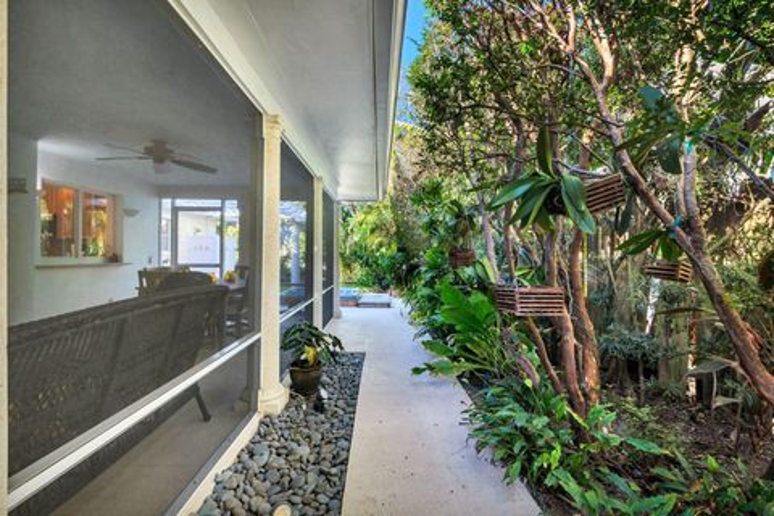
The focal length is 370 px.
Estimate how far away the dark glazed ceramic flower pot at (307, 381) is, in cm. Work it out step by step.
Edges: (306, 363), (306, 397)
True size ≈ 30.9 cm
Size in pixels = 397 - 363 = 34 px
Distance from the camera = focal length * true size / size in pixels = 370 * 30.9 / 34 = 336.3 cm
